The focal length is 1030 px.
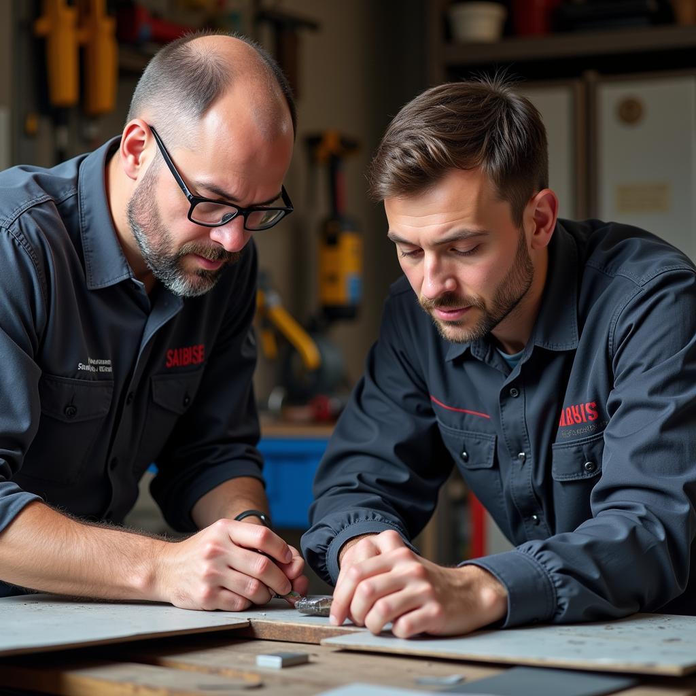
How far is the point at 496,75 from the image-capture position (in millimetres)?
1820

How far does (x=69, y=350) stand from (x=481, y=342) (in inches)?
25.0

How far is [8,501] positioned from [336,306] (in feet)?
9.86

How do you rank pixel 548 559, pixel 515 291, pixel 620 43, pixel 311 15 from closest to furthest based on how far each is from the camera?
pixel 548 559 → pixel 515 291 → pixel 620 43 → pixel 311 15

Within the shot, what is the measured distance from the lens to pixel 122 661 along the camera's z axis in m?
1.08

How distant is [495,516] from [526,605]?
1.84ft

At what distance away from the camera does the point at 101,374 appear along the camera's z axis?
1.61 meters

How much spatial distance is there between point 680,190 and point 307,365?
4.95ft

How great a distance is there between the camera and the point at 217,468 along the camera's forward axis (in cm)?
183

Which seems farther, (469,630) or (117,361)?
(117,361)

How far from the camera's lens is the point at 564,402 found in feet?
5.03

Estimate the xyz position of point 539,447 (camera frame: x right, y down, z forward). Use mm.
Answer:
(292, 152, 1567)

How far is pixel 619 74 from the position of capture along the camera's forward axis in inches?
163

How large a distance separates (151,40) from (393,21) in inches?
79.0

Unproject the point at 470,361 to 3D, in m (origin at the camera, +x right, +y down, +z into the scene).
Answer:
(0.20, 0.02, 1.65)

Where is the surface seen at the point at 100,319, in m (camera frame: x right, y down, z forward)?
(-0.39, -0.05, 1.61)

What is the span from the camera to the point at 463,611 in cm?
114

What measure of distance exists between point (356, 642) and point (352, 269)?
10.7 feet

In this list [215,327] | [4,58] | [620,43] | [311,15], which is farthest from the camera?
[311,15]

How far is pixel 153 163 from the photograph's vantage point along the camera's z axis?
159 cm

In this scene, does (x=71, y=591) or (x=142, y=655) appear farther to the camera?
(x=71, y=591)

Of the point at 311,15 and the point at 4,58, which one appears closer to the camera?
the point at 4,58

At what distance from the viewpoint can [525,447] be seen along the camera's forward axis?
5.19 feet
